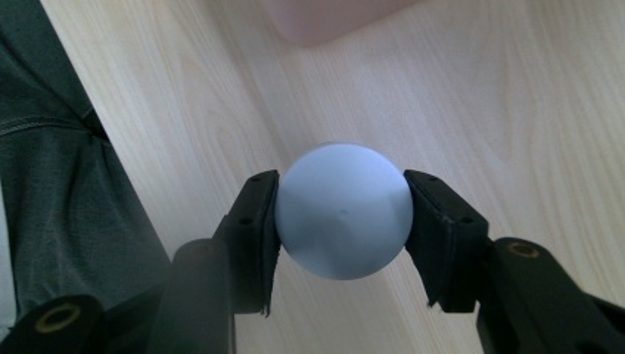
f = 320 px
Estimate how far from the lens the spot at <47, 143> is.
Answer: roughly 29.2 centimeters
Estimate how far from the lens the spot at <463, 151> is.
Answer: roughly 21.1 centimeters
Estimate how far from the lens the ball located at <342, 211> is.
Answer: roughly 9.0 centimeters
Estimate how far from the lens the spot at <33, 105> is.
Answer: roughly 29.5 centimeters
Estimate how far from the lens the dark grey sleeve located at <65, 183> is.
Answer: roughly 29.4 centimeters
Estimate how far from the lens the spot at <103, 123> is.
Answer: roughly 21.5 centimeters
